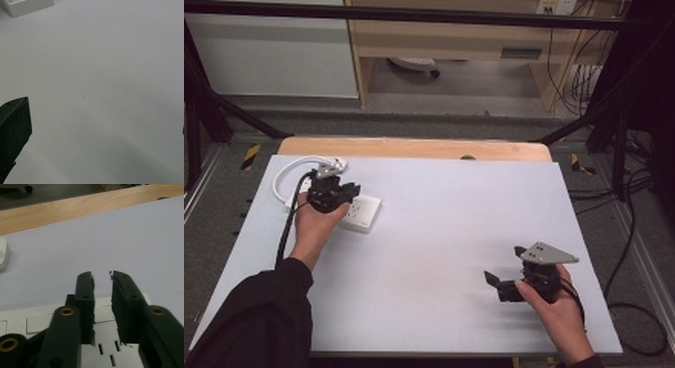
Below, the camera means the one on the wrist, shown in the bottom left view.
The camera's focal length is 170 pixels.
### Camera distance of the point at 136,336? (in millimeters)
81

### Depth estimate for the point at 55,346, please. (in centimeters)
5.3

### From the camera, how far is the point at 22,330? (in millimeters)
123

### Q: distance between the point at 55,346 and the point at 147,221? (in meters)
0.269

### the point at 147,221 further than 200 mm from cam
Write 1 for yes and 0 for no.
1

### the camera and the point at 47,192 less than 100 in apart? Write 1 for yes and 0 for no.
1

